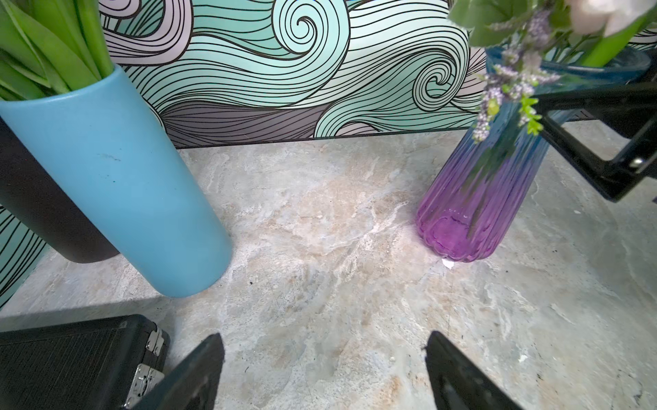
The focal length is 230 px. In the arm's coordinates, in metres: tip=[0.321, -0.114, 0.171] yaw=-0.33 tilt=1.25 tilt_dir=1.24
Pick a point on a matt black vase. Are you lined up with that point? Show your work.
Matt black vase: at (76, 245)
Spot straight below the gripper: (325, 401)
Error right in the image ≈ -0.315 m
Error up in the image ≈ 0.142 m
Image right, in the arm's axes = (cos(yaw), sin(yaw)) = (cos(-0.33), sin(-0.33)) = (0.946, -0.324)
Image up, in the arm's axes = (-sin(yaw), cos(yaw)) = (0.324, 0.946)
Move = error right · image right + error up · image up = -0.315 · (0.946, -0.324) + 0.142 · (0.324, 0.946) = (-0.252, 0.236) m
Target = tip + move = (0.321, -0.114) + (-0.252, 0.236) = (0.069, 0.122) m
Length of the move = √((-0.252)² + 0.236²) = 0.345 m
Lined up (within 0.02 m)? 0.345 ≥ 0.02, so no
